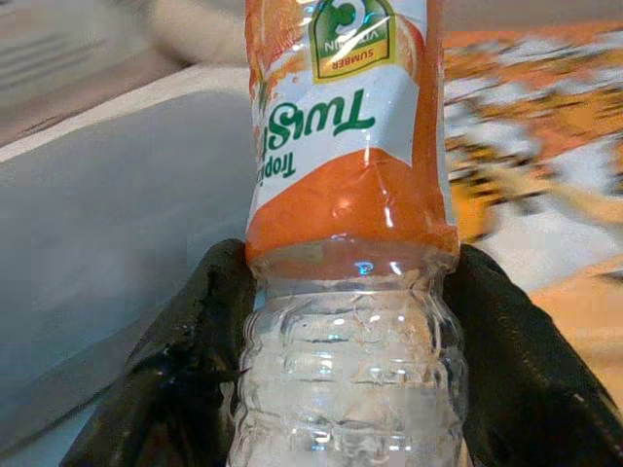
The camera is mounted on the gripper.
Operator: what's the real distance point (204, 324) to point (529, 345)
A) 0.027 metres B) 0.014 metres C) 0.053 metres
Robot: C) 0.053 metres
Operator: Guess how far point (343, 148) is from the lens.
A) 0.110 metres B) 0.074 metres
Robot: B) 0.074 metres
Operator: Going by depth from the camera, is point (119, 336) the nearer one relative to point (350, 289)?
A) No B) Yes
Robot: A) No
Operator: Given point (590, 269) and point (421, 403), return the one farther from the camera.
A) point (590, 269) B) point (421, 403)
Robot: A) point (590, 269)
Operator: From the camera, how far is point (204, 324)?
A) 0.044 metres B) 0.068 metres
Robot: B) 0.068 metres
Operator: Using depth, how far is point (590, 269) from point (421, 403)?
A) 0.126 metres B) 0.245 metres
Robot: B) 0.245 metres
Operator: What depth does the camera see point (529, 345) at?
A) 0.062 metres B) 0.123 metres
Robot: A) 0.062 metres
